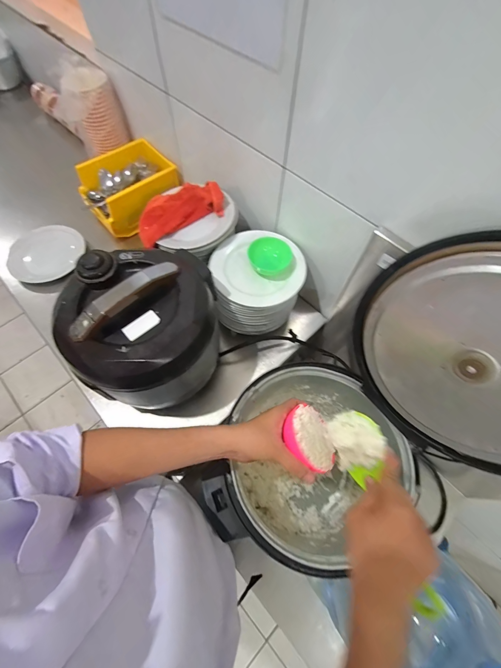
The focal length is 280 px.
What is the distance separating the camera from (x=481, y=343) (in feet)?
1.31

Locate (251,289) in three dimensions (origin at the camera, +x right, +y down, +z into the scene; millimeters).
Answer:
(3, -106, 666)

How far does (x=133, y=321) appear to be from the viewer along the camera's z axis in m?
0.50

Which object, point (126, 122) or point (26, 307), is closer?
point (26, 307)

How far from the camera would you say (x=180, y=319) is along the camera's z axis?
0.49 meters

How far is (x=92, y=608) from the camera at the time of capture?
0.776ft

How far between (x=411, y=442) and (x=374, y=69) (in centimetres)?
64.0

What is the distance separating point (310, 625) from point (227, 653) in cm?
39.6

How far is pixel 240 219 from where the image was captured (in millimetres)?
783

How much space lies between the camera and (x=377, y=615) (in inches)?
10.87

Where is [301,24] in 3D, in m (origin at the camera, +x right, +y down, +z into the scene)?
(0.074, -0.449, 0.411)

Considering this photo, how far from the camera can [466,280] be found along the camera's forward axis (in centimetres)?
38.1

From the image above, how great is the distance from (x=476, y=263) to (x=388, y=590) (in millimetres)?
386

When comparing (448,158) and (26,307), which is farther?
(26,307)

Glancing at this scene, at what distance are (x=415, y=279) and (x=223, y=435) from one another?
36.7 cm

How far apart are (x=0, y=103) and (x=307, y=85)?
6.587 ft

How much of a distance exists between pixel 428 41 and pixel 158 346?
0.60 metres

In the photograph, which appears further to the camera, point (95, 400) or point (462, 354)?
point (95, 400)

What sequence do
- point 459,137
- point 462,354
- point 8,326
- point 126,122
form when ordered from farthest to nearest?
1. point 8,326
2. point 126,122
3. point 459,137
4. point 462,354

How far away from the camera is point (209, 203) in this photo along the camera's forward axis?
0.70 metres

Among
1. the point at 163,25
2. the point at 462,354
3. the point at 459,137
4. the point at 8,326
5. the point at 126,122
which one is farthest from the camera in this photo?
the point at 8,326

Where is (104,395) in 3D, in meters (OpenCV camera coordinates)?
(-0.281, 0.118, 0.546)

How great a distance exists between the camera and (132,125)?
1016mm
